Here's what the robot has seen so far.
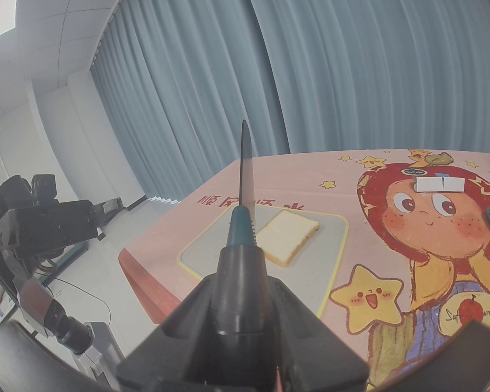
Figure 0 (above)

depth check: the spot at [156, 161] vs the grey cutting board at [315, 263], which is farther the spot at [156, 161]
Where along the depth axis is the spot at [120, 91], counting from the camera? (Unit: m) 1.72 m
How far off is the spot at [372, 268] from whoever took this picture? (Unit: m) 0.17 m
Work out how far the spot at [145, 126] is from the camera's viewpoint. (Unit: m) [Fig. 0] 1.82 m
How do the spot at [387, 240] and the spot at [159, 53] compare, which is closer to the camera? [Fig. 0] the spot at [387, 240]
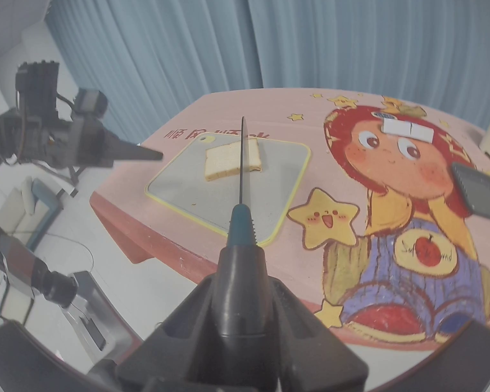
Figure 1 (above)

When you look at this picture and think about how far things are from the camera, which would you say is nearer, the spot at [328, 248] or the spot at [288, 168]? the spot at [328, 248]
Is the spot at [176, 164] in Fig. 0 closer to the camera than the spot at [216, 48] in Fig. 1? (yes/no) no
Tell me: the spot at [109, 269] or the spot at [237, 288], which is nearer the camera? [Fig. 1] the spot at [237, 288]
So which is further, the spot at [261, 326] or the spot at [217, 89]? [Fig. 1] the spot at [217, 89]
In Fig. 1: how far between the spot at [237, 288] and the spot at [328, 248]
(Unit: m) 0.14 m
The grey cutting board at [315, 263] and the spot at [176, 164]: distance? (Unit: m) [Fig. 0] 1.97 m
